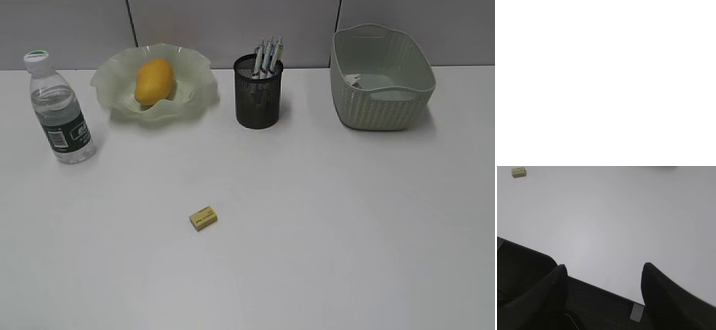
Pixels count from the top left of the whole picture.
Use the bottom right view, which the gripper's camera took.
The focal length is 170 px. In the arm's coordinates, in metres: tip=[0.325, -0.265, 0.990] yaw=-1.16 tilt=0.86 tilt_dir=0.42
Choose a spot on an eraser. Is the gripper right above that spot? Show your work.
Eraser: at (518, 171)
Spot straight below the gripper: (605, 314)
Offset right in the picture ≈ -0.212 m
Offset up in the picture ≈ 0.310 m
Picture right, in the arm's axes = (cos(yaw), sin(yaw)) = (cos(-1.16), sin(-1.16)) = (0.399, -0.917)
Picture up, in the arm's axes = (-sin(yaw), cos(yaw)) = (0.917, 0.399)
Move = offset right × picture right + offset up × picture up = -0.212 × (0.399, -0.917) + 0.310 × (0.917, 0.399) = (0.200, 0.318) m
Goal = tip + move = (0.325, -0.265) + (0.200, 0.318) = (0.525, 0.053) m
Distance to move = √(0.200² + 0.318²) = 0.376 m
Lined up (within 0.02 m)? 0.376 ≥ 0.02, so no
